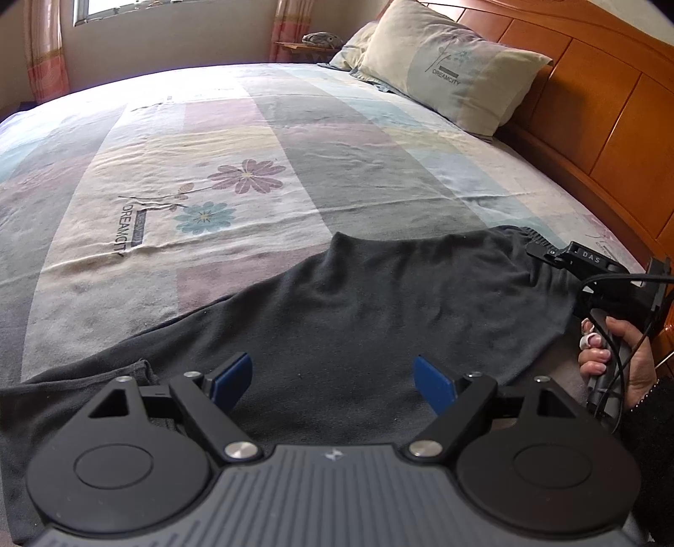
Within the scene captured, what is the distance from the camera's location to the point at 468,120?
75.8 cm

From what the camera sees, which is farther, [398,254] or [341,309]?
[398,254]

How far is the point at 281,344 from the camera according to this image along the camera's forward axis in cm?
23.5

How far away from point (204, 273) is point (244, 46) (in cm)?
241.6

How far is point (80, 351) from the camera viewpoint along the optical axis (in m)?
0.20

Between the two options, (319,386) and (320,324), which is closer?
(319,386)

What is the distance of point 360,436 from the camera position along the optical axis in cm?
19.9

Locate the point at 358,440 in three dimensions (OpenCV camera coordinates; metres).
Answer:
(0.017, 0.108, 0.197)

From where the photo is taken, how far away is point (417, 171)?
50.9cm

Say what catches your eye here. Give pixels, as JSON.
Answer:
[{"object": "wooden headboard", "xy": [598, 105]}]

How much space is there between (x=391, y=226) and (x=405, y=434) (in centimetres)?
25.2

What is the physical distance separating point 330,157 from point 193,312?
35.5cm

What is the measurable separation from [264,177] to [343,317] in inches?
10.17

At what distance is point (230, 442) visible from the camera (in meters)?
0.06

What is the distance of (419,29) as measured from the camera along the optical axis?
76.0 cm

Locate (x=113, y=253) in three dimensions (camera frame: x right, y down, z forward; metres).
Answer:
(-0.237, -0.032, 0.277)

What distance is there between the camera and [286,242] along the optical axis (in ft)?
1.09

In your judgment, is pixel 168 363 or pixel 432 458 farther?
pixel 168 363
